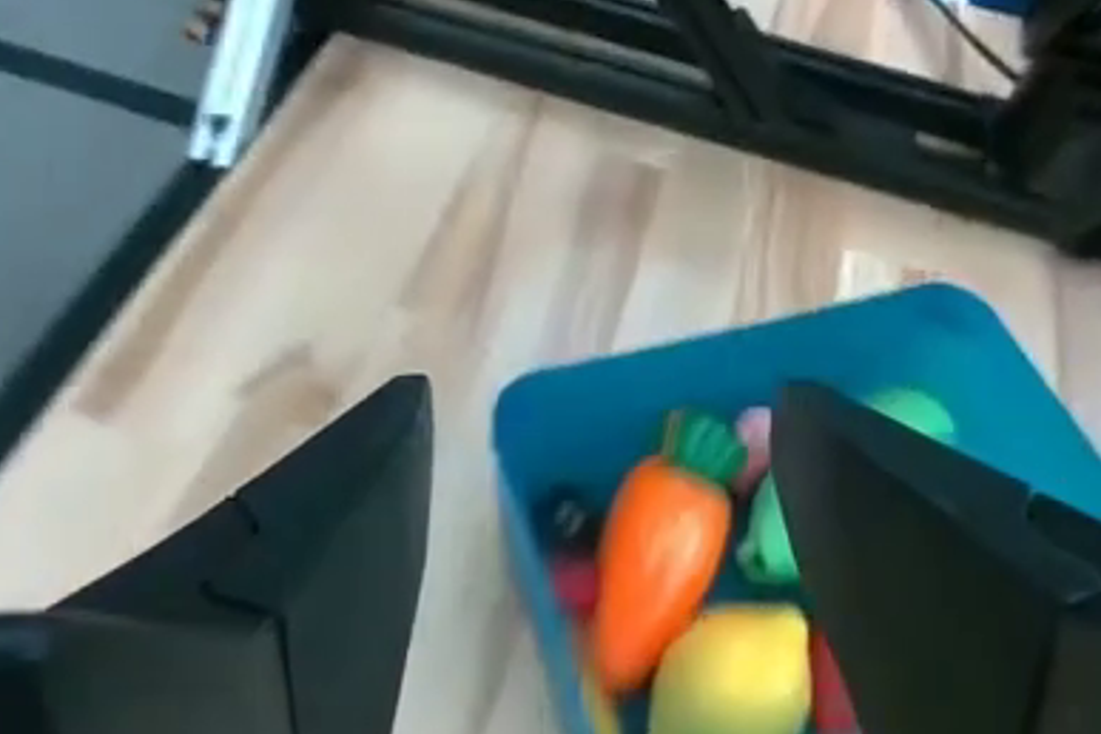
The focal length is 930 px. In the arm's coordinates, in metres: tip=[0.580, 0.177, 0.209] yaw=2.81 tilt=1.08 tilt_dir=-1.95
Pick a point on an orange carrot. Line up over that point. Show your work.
Orange carrot: pixel (672, 513)
Spot straight below the gripper: below the image
Gap right in the image ~ 0.048 m
Gap up in the image ~ 0.070 m
Image right, in the arm's axes = (cos(yaw), sin(yaw)) = (cos(2.81), sin(2.81)) = (-0.946, 0.326)
Image up, in the arm's axes = (-sin(yaw), cos(yaw)) = (-0.326, -0.946)
Move = gap right * image right + gap up * image up = 0.048 * (-0.946, 0.326) + 0.070 * (-0.326, -0.946) = (-0.068, -0.051) m
Target = tip + move = (0.580, 0.177) + (-0.068, -0.051) = (0.512, 0.126) m
Length of the move = sqrt((-0.068)**2 + (-0.051)**2) = 0.085 m
Lined up to begin with (within 0.02 m)? 0.085 >= 0.02, so no
